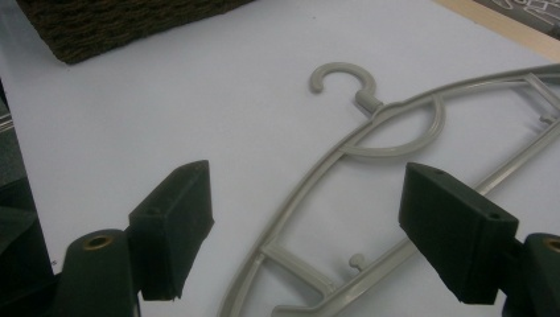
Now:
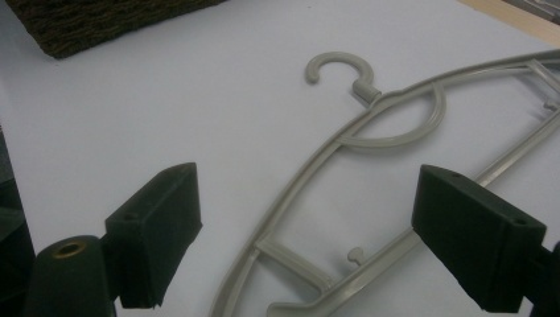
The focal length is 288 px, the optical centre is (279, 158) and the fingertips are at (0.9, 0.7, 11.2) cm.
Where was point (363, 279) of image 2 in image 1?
[364, 284]
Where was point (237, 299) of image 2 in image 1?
[243, 301]
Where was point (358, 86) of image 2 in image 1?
[361, 97]
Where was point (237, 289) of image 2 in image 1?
[243, 292]
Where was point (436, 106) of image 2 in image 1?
[436, 117]
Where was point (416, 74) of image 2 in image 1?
[417, 86]
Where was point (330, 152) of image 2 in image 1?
[333, 160]
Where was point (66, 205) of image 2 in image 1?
[78, 206]
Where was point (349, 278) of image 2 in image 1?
[350, 283]
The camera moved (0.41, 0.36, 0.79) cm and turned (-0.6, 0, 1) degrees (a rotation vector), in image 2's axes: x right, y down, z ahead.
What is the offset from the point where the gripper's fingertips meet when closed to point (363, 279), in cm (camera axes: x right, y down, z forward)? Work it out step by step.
In image 1: (364, 284)
Lens distortion: small
Corrected for the turn = (364, 284) rotated by (0.6, 0, -1) degrees = (366, 279)
Parallax in x = 366 − 363 = 3 px, too small to triangulate
Depth by eye ≈ 16.0 cm
Right of the camera = (x − centre x) × depth ÷ focal length = (363 − 279) × 16.0 ÷ 288 = 4.7 cm
Down from the camera = (y − centre y) × depth ÷ focal length = (279 − 158) × 16.0 ÷ 288 = 6.7 cm
Offset = (right, down, depth) − fingertips = (4.7, 6.7, 16.0) − (0.9, 0.7, 11.2) = (3.8, 6.0, 4.8) cm
Would the fingertips close on that exact spot? no
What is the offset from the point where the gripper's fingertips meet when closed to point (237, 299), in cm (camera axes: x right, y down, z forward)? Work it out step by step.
In image 1: (243, 301)
Lens distortion: small
Corrected for the turn = (243, 301) rotated by (0.6, 0, -1) degrees = (246, 298)
Parallax in x = 246 − 237 = 9 px, too small to triangulate
Depth by eye ≈ 15.9 cm
Right of the camera = (x − centre x) × depth ÷ focal length = (237 − 279) × 15.9 ÷ 288 = -2.3 cm
Down from the camera = (y − centre y) × depth ÷ focal length = (299 − 158) × 15.9 ÷ 288 = 7.8 cm
Offset = (right, down, depth) − fingertips = (-2.3, 7.8, 15.9) − (0.9, 0.7, 11.2) = (-3.2, 7.1, 4.7) cm
Would the fingertips close on that exact spot? no
